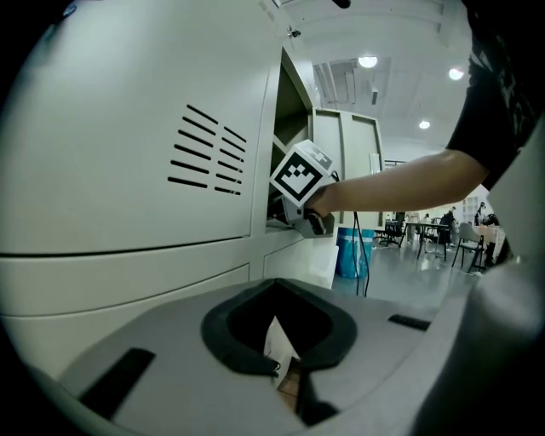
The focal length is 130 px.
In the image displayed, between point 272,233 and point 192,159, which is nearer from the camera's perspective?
point 192,159

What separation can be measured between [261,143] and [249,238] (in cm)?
11.4

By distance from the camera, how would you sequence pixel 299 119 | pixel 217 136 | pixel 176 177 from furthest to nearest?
pixel 299 119, pixel 217 136, pixel 176 177

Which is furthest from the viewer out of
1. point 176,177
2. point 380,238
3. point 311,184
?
point 380,238

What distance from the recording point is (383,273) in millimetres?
1349

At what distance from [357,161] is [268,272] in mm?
434

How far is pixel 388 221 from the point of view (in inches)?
126.55

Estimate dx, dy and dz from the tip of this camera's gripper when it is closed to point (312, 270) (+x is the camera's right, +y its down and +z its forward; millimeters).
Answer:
(136, 140, 327)

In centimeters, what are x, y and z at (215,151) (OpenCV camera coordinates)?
(-4.7, -5.4, 9.3)

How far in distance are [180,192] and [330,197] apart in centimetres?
20.3

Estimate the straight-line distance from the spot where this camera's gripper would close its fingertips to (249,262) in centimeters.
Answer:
4.7

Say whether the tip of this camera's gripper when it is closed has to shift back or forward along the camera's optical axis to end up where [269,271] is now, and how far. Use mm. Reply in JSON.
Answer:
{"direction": "forward", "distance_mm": 72}

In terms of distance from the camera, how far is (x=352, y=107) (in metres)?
3.27

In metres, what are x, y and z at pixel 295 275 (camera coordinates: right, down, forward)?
(0.055, 0.142, 0.295)

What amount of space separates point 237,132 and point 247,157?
28mm

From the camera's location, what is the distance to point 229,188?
11.0 centimetres

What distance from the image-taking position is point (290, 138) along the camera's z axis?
0.46 meters

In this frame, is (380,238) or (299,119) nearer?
(299,119)

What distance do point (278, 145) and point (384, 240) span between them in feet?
15.37

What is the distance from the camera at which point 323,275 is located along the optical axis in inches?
16.66

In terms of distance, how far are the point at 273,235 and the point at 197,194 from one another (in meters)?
0.12

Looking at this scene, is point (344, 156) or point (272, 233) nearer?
point (272, 233)

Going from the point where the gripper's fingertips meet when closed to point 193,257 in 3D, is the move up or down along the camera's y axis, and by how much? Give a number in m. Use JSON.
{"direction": "up", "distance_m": 0.024}

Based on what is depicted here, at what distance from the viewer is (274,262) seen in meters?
0.19

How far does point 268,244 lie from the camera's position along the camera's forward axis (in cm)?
17.4

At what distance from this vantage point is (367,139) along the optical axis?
0.36 meters

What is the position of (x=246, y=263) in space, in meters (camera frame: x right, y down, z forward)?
(-0.030, 0.052, 0.137)
